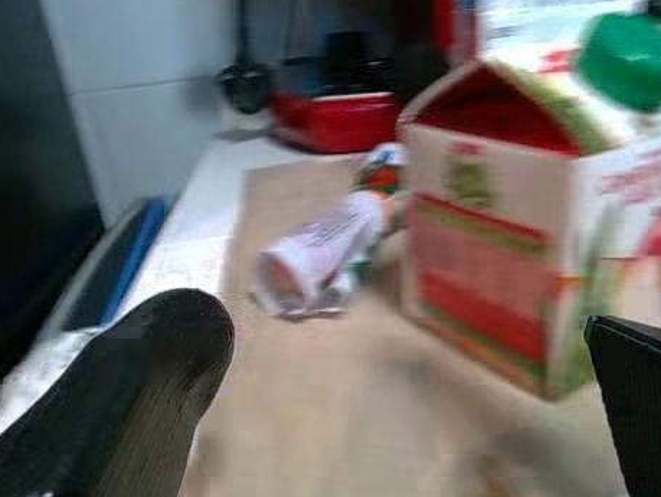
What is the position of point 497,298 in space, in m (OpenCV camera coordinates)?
(0.049, 0.015, 0.173)

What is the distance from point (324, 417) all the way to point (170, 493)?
0.093 m

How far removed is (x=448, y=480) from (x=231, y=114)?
1.444ft

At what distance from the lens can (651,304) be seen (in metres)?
0.173

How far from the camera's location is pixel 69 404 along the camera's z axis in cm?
6.4

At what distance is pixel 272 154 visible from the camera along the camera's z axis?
479 millimetres

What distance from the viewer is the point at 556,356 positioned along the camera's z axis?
0.530ft

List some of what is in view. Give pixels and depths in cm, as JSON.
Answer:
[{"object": "small crumpled wrapper", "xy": [318, 254], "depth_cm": 22.2}]

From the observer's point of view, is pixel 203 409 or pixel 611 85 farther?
pixel 611 85

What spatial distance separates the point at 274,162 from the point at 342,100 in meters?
0.071

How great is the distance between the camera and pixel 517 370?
17.3 cm

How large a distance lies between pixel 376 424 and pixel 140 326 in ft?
0.326

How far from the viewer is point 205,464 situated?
0.155 meters

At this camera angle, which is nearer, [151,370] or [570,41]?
[151,370]

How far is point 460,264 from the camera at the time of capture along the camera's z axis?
18.2cm

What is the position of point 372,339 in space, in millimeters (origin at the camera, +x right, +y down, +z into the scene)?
(14, 32, 203)

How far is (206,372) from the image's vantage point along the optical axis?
0.094 metres

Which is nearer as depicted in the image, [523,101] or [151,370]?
[151,370]
